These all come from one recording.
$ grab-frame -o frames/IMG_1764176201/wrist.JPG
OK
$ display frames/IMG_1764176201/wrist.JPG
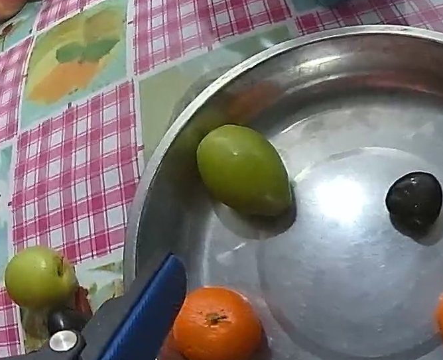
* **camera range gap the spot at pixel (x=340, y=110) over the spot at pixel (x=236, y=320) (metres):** 0.049
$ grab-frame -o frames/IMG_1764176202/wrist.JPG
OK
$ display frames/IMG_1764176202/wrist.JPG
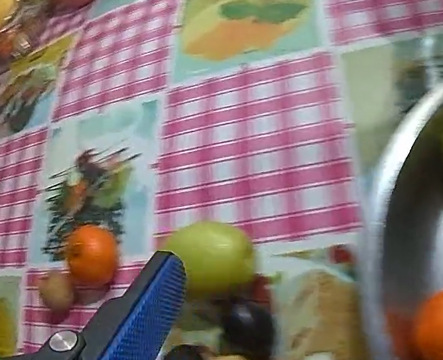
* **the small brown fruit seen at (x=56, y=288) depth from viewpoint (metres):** 0.239
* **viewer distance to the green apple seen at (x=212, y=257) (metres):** 0.186
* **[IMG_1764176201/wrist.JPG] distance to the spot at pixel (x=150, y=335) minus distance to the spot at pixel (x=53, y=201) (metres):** -0.179
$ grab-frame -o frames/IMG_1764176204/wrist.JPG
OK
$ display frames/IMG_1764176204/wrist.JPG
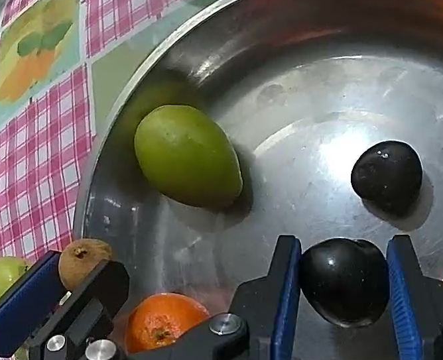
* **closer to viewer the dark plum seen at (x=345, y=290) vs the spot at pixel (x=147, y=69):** dark plum seen at (x=345, y=290)
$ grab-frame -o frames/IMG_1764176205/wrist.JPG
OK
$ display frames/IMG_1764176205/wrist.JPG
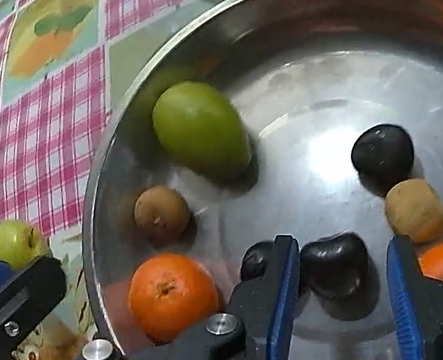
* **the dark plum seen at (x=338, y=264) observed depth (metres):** 0.149
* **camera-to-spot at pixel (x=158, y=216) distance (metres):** 0.191
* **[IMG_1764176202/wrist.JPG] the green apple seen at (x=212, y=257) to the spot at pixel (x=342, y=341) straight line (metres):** 0.073
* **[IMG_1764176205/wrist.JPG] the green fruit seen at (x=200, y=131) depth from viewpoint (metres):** 0.183
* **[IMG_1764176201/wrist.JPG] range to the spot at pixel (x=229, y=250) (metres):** 0.216
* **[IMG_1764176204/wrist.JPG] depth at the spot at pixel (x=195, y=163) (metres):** 0.166
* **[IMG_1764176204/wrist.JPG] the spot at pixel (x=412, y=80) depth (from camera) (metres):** 0.158
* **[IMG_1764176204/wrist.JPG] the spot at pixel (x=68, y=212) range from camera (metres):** 0.237
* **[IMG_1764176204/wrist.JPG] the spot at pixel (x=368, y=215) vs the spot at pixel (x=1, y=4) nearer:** spot at pixel (x=368, y=215)
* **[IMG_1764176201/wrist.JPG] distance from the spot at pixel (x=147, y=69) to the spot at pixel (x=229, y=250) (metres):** 0.151
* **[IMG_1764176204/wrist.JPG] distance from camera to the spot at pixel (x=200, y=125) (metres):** 0.169
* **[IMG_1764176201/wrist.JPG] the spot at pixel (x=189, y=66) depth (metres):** 0.277
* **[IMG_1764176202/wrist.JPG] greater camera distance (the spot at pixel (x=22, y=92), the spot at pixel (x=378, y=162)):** spot at pixel (x=22, y=92)
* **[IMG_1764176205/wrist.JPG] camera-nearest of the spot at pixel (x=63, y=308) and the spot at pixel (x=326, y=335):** spot at pixel (x=326, y=335)
